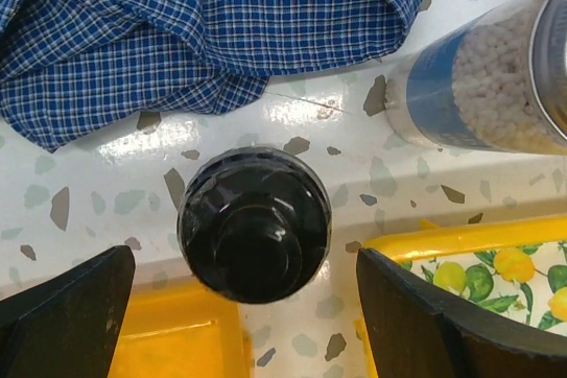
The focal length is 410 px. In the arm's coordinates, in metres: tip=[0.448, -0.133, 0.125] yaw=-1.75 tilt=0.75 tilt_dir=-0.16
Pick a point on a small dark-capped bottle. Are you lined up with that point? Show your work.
Small dark-capped bottle: at (256, 212)
Going straight down, the gripper lands at: (244, 254)
Error right in the image ≈ 0.006 m
Error up in the image ≈ 0.019 m
Image right, in the arm's axes = (cos(yaw), sin(yaw)) = (cos(-1.75), sin(-1.75)) = (-0.178, -0.984)
Image up, in the arm's axes = (-sin(yaw), cos(yaw)) = (0.984, -0.178)
Move = error right · image right + error up · image up = 0.006 · (-0.178, -0.984) + 0.019 · (0.984, -0.178) = (0.018, -0.009) m
New position = tip + move = (0.448, -0.133) + (0.018, -0.009) = (0.466, -0.142) m
Distance to move = √(0.018² + (-0.009)²) = 0.02012 m
Lined up (within 0.02 m)? 0.02012 ≥ 0.02, so no
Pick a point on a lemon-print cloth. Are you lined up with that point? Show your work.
Lemon-print cloth: at (539, 285)
Going straight down, the gripper lands at: (244, 254)
Error right in the image ≈ 0.173 m
Error up in the image ≈ -0.043 m
Image right, in the arm's axes = (cos(yaw), sin(yaw)) = (cos(-1.75), sin(-1.75)) = (-0.178, -0.984)
Image up, in the arm's axes = (-sin(yaw), cos(yaw)) = (0.984, -0.178)
Move = error right · image right + error up · image up = 0.173 · (-0.178, -0.984) + (-0.043) · (0.984, -0.178) = (-0.073, -0.163) m
New position = tip + move = (0.448, -0.133) + (-0.073, -0.163) = (0.375, -0.296) m
Distance to move = √((-0.073)² + (-0.163)²) = 0.179 m
Lined up (within 0.02 m)? 0.179 ≥ 0.02, so no
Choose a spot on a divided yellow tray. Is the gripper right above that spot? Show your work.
Divided yellow tray: at (180, 374)
Going straight down, the gripper lands at: (244, 254)
Error right in the image ≈ -0.048 m
Error up in the image ≈ -0.109 m
Image right, in the arm's axes = (cos(yaw), sin(yaw)) = (cos(-1.75), sin(-1.75)) = (-0.178, -0.984)
Image up, in the arm's axes = (-sin(yaw), cos(yaw)) = (0.984, -0.178)
Move = error right · image right + error up · image up = -0.048 · (-0.178, -0.984) + (-0.109) · (0.984, -0.178) = (-0.099, 0.067) m
New position = tip + move = (0.448, -0.133) + (-0.099, 0.067) = (0.349, -0.066) m
Distance to move = √((-0.099)² + 0.067²) = 0.120 m
Lined up (within 0.02 m)? 0.120 ≥ 0.02, so no
